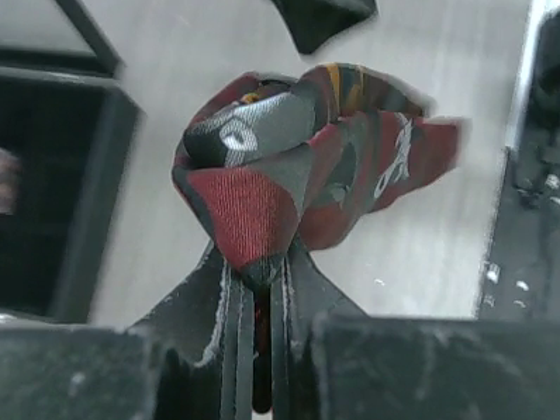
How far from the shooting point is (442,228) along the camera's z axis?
0.560m

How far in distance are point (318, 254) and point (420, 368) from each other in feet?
1.757

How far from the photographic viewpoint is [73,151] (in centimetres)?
56.5

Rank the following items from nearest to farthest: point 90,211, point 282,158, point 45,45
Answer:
point 282,158 < point 90,211 < point 45,45

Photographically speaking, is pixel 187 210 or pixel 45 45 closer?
pixel 187 210

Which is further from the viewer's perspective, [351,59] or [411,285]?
[351,59]

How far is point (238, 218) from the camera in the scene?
0.109 meters

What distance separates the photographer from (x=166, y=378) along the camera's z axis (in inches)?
1.68

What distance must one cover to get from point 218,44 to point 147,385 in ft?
2.058

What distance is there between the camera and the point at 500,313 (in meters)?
0.538

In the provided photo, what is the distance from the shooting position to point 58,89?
0.573m

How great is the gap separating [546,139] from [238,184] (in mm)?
528

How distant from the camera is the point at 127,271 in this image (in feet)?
1.917

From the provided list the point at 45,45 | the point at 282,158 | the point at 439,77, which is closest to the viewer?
the point at 282,158

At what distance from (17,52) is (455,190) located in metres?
0.469

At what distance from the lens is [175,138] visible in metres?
0.609

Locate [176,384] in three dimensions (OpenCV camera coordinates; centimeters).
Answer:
(-0.8, 1.4, 4.6)

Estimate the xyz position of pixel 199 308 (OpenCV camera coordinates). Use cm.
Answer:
(-1.3, 1.5, 8.7)

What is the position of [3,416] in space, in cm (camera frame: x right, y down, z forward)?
(-1.6, 1.2, 3.2)

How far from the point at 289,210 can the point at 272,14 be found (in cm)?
56.1

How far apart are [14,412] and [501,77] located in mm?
626

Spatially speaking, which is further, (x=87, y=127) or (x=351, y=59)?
(x=351, y=59)

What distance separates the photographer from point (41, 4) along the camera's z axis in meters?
0.666
